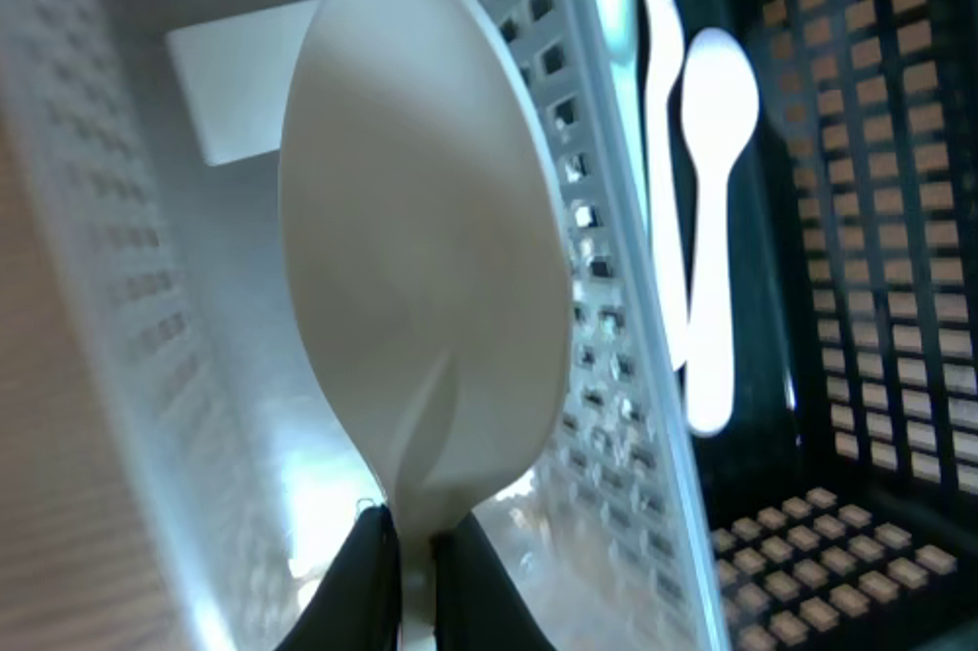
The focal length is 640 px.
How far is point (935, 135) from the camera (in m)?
0.193
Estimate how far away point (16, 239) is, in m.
0.203
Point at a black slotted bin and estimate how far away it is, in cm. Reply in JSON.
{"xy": [865, 466], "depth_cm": 24.8}
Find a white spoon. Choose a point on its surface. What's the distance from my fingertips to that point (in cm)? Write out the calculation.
Where the fingertips would meet: at (405, 543), depth ≈ 9.5 cm
White spoon: at (716, 88), depth ≈ 24.3 cm
Ahead = object depth - fingertip depth = 24.3 - 9.5 = 14.8 cm
Right of the fingertips ≈ 11.8 cm
Down from the fingertips ≈ -12.2 cm
Total distance = sqrt(ahead^2 + right^2 + down^2) = sqrt(14.8^2 + 11.8^2 + (-12.2)^2) = 22.5 cm
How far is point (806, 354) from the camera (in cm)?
26.0
